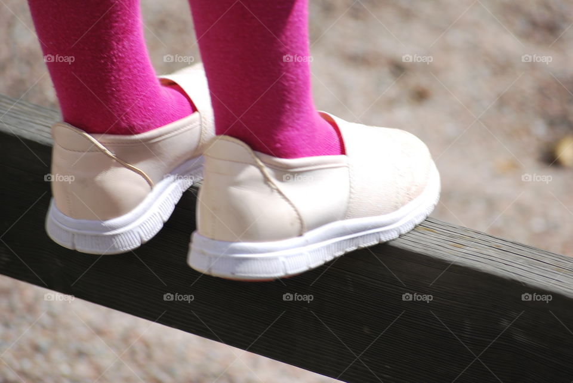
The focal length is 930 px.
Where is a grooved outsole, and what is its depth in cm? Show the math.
Position in the image: (300, 256)
Opposite edges: (194, 268), (433, 209)
Apparent size = sqrt((433 - 194)^2 + (268 - 209)^2) = 246 px
Physical size ≈ 16.4 cm
Depth = focal length * physical size / apparent size = 930 * 16.4 / 246 = 62.0 cm
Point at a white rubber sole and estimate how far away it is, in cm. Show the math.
Position in the image: (307, 243)
Opposite edges: (193, 268), (436, 203)
Apparent size = sqrt((436 - 193)^2 + (268 - 203)^2) = 252 px
Physical size ≈ 17.1 cm
Depth = focal length * physical size / apparent size = 930 * 17.1 / 252 = 63.1 cm
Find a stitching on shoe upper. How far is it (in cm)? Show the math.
Position in the image: (109, 153)
Opposite edges: (58, 124), (152, 182)
Apparent size = sqrt((152 - 58)^2 + (182 - 124)^2) = 110 px
Physical size ≈ 7.5 cm
Depth = focal length * physical size / apparent size = 930 * 7.5 / 110 = 63.4 cm
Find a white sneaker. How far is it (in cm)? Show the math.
Position in the image: (308, 202)
Opposite edges: (193, 232), (437, 170)
Apparent size = sqrt((437 - 193)^2 + (232 - 170)^2) = 252 px
Physical size ≈ 17.0 cm
Depth = focal length * physical size / apparent size = 930 * 17.0 / 252 = 62.7 cm
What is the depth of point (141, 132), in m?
0.64
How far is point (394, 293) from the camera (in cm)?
67.1
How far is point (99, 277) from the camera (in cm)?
72.8
